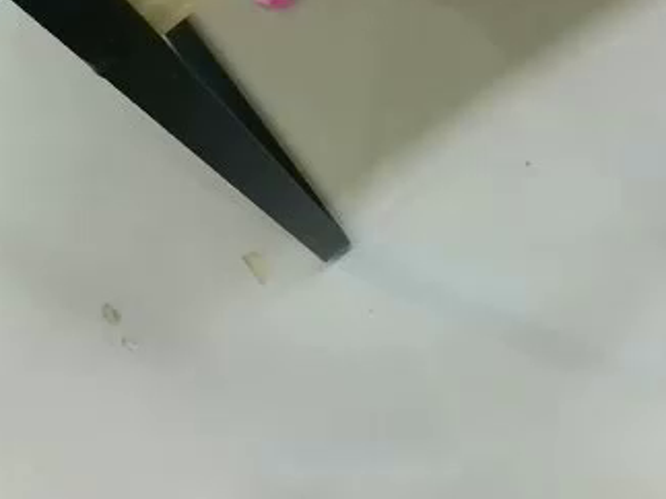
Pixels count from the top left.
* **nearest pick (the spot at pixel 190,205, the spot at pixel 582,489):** the spot at pixel 582,489
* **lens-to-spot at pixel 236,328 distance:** 25.7 cm
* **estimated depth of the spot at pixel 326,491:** 23.8 cm
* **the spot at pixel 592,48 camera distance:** 25.0 cm
